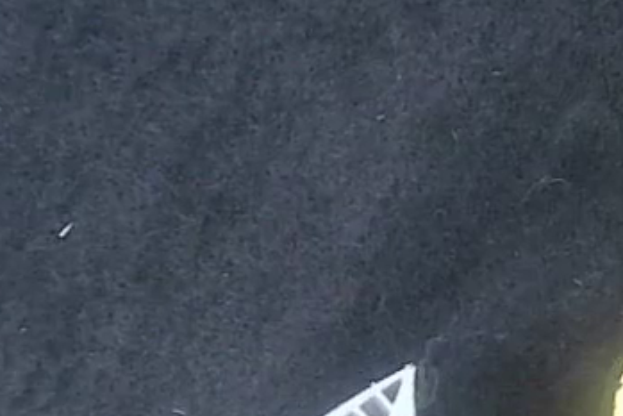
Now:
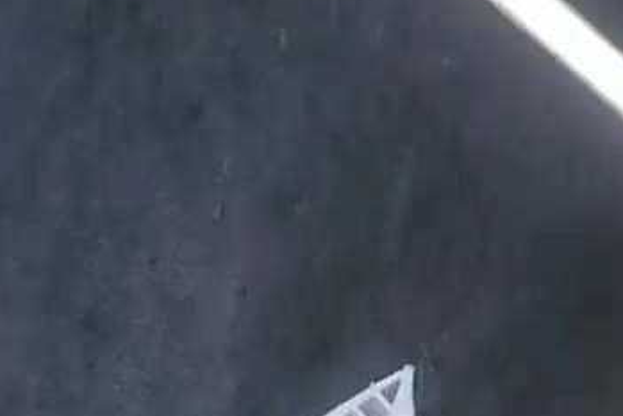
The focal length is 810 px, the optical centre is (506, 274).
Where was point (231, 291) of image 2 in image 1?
[372, 188]
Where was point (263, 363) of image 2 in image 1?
[385, 267]
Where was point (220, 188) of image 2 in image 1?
[389, 87]
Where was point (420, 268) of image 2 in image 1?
[562, 204]
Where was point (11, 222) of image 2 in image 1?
[175, 74]
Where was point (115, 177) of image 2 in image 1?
[291, 55]
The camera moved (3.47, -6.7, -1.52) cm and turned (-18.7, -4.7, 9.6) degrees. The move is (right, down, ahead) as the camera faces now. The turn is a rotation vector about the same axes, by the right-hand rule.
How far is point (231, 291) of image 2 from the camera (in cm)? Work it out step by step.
Match in image 1: (372, 188)
Lens distortion: small
Corrected for the turn = (372, 188) rotated by (18.7, 4.7, -9.6) degrees = (394, -75)
Parallax in y = -75 - 291 = -366 px
Pixels from centre = -75 - 274 = -349 px
Depth = (focal length * move down - pixels from centre * move ahead) / parallax = (810 * (-6.7) - (-349) * (-1.52)) / (-366) = (-5427 - 530.48) / (-366) = -5957.48 / (-366) = 16.3 cm
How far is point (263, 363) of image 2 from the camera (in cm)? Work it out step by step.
Match in image 1: (385, 267)
Lens distortion: small
Corrected for the turn = (385, 267) rotated by (18.7, 4.7, -9.6) degrees = (425, 11)
Parallax in y = 11 - 363 = -352 px
Pixels from centre = 11 - 274 = -263 px
Depth = (focal length * move down - pixels from centre * move ahead) / parallax = (810 * (-6.7) - (-263) * (-1.52)) / (-352) = (-5427 - 399.76) / (-352) = -5826.76 / (-352) = 16.6 cm
